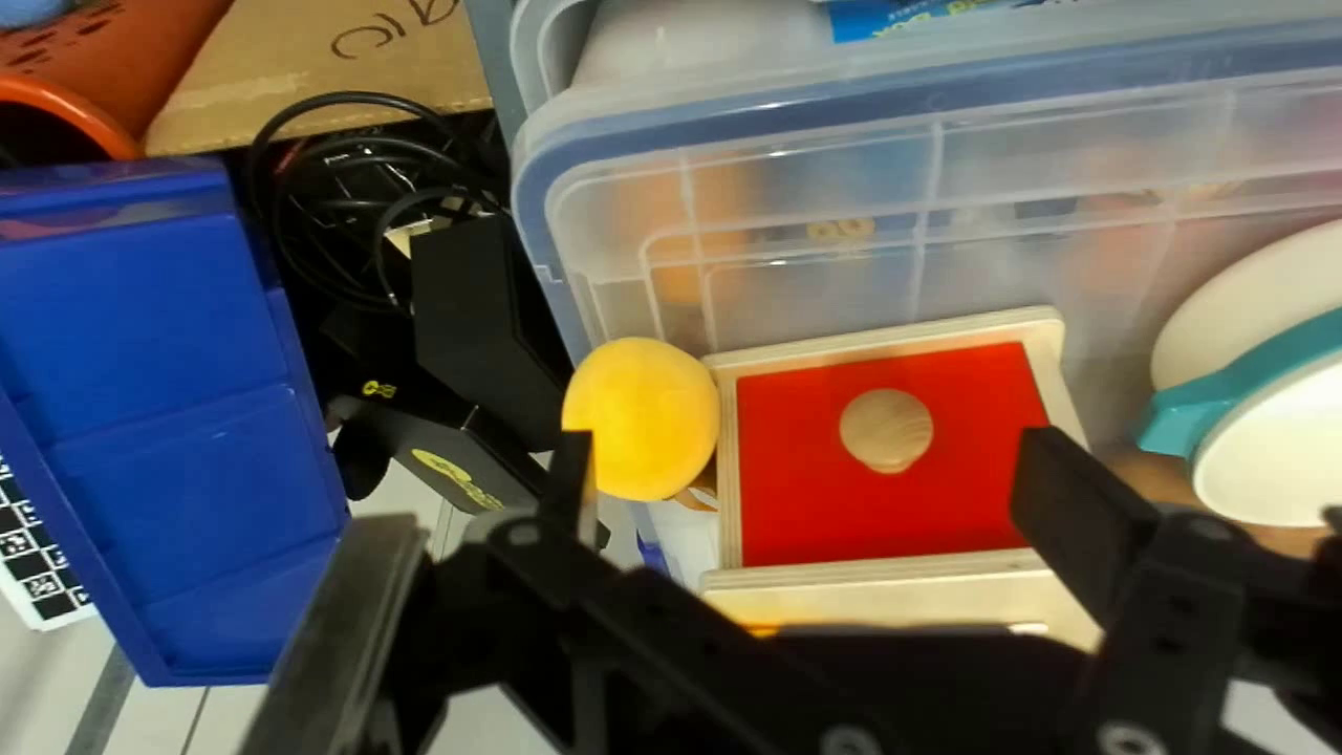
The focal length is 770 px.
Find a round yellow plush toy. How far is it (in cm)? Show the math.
Pixel: (641, 396)
Edges: (621, 497), (660, 341)
Apparent size = √((660 - 621)² + (497 - 341)²) = 161 px
Physical size ≈ 6.3 cm
Depth = focal length · physical size / apparent size = 770 · 6.3 / 161 = 30.1 cm
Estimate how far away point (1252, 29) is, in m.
0.228
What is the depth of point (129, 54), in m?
0.475
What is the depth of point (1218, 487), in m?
0.287
